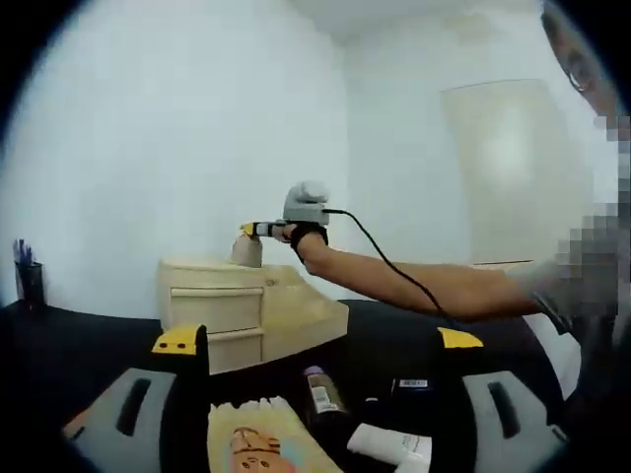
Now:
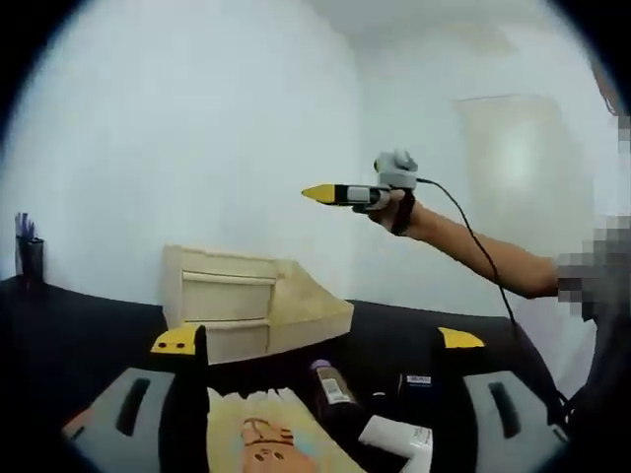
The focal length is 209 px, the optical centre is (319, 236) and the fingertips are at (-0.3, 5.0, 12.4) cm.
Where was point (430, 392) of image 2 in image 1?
[426, 395]
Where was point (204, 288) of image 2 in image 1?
[195, 300]
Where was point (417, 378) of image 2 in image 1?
[412, 382]
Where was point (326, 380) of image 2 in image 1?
[316, 388]
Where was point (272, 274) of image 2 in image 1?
[261, 283]
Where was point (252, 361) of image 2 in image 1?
[248, 369]
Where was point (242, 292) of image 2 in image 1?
[232, 303]
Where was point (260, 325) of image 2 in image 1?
[253, 334]
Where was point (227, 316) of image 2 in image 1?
[219, 328]
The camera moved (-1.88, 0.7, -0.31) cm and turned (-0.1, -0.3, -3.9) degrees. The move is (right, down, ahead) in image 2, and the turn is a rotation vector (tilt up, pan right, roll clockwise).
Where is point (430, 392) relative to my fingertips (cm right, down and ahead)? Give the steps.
In image 1: (426, 395)
Lens distortion: too large to triangulate
Depth ≈ 14.7 cm
Right of the camera ≈ 11.5 cm
Down from the camera ≈ 16.2 cm
Offset = (right, down, depth) − fingertips = (11.5, 16.2, 14.7) − (-0.3, 5.0, 12.4) = (11.8, 11.2, 2.3) cm
Between the fingers? no
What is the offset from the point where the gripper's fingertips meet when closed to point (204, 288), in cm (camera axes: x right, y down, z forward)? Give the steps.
In image 1: (195, 300)
Lens distortion: too large to triangulate
Depth ≈ 20.5 cm
Right of the camera ≈ -13.0 cm
Down from the camera ≈ 5.9 cm
Offset = (right, down, depth) − fingertips = (-13.0, 5.9, 20.5) − (-0.3, 5.0, 12.4) = (-12.7, 0.9, 8.1) cm
Between the fingers? no
